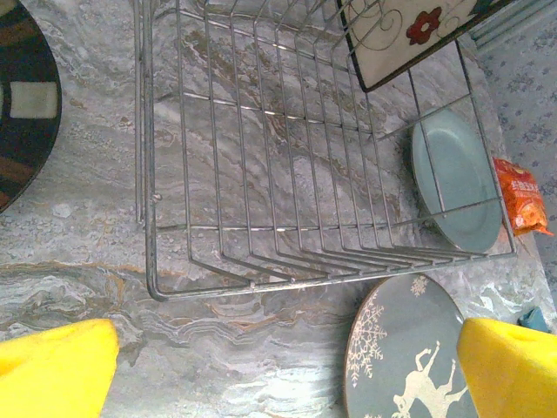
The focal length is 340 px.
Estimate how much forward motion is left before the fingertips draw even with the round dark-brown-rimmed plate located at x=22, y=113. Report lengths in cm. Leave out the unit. 15.1
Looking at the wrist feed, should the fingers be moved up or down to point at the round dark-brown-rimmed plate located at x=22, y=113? up
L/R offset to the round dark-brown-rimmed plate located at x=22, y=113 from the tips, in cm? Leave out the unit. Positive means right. -17.0
